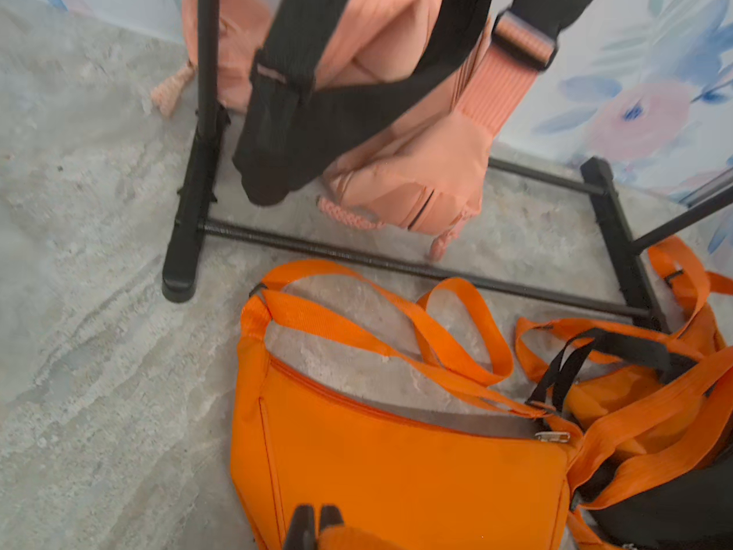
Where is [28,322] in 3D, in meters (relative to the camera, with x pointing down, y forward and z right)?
(0.033, 0.263, -0.256)

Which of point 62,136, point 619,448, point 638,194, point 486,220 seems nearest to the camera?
point 62,136

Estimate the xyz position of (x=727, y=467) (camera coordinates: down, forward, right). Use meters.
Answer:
(0.178, 0.421, 0.349)

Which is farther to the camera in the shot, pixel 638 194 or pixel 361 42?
pixel 638 194

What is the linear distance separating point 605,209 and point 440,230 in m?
0.360

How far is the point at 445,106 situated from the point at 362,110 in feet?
0.253

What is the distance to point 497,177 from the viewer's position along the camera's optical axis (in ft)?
1.844

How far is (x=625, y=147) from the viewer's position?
67.7cm

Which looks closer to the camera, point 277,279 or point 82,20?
point 277,279

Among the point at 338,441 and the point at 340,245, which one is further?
the point at 340,245

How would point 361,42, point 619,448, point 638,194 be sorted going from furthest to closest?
point 638,194
point 619,448
point 361,42

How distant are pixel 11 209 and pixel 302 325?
258mm

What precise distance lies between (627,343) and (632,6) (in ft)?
1.189

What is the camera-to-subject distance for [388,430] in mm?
322

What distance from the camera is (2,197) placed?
0.293 metres

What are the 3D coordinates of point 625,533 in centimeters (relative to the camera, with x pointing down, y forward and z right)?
(22.0, 37.3, 23.1)

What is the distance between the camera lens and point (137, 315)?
0.296 m

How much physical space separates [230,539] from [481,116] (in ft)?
1.113

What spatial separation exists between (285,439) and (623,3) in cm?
57.3

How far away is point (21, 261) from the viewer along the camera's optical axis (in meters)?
0.278

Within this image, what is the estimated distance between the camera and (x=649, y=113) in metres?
0.628

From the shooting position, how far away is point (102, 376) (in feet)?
0.879

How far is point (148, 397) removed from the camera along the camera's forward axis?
0.275 meters
